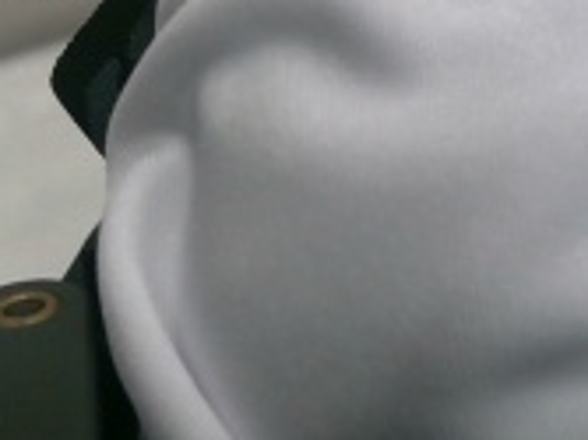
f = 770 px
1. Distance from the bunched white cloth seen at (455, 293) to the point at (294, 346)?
about 1.5 cm
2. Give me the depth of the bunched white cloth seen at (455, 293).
about 6.0 cm
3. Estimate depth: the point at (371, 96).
about 6.4 cm
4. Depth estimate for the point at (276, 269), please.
about 6.8 cm
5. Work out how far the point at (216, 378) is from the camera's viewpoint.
about 7.1 cm
